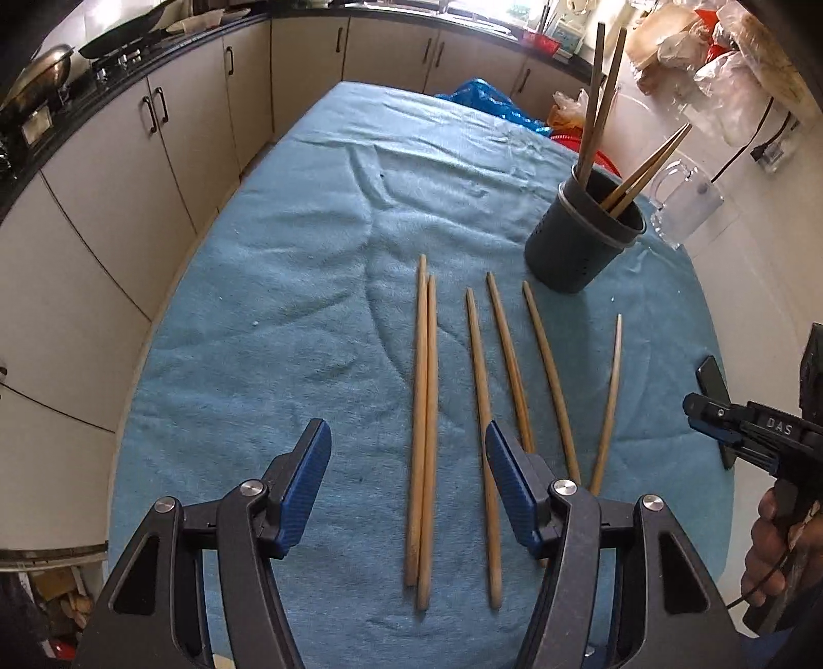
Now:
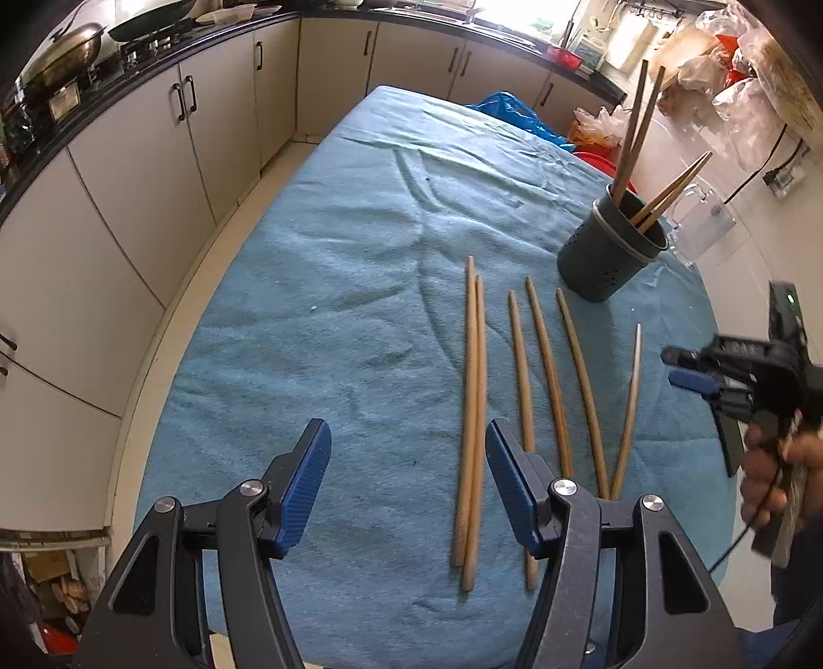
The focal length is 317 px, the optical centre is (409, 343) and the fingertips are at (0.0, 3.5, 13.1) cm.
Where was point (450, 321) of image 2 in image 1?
[398, 327]
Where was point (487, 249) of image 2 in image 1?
[443, 245]
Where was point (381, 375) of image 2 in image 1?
[324, 390]
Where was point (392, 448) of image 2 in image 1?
[336, 465]
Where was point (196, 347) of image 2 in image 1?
[149, 369]
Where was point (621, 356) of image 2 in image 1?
[598, 351]
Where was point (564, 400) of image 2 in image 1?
[530, 404]
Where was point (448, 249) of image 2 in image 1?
[398, 249]
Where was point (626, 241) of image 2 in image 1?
[596, 226]
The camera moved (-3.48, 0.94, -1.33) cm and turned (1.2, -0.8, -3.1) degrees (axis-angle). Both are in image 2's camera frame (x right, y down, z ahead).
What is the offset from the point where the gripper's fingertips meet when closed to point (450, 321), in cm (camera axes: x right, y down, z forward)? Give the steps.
Match in image 1: (398, 327)
Lens distortion: small
With the camera's turn undone = (398, 327) rotated by (-1.2, 0.8, 3.1) degrees = (403, 333)
Parallax in x = 403 - 450 = -47 px
Pixels from centre = 403 - 409 = -6 px
Depth = (focal length * move right - pixels from centre * move ahead) / parallax = (317 * (-3.48) - (-6) * (-1.33)) / (-47) = (-1103.16 - 7.98) / (-47) = -1111.14 / (-47) = 23.6 cm
Right of the camera = (x - centre x) * depth / focal length = (450 - 409) * 23.6 / 317 = 3.1 cm
Down from the camera = (y - centre y) * depth / focal length = (321 - 343) * 23.6 / 317 = -1.6 cm
Offset = (right, down, depth) - fingertips = (3.1, -1.6, 23.6) - (0.0, 3.5, 13.1) = (3.1, -5.1, 10.5) cm
Between the fingers? no
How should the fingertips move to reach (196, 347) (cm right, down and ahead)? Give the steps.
Match in image 1: (149, 369)
Lens distortion: too large to triangulate
Estimated depth: about 18.3 cm
Right of the camera: about -14.7 cm
Down from the camera: about 0.3 cm
Offset = (right, down, depth) - fingertips = (-14.7, 0.3, 18.3) - (0.0, 3.5, 13.1) = (-14.7, -3.2, 5.2) cm
Between the fingers? no
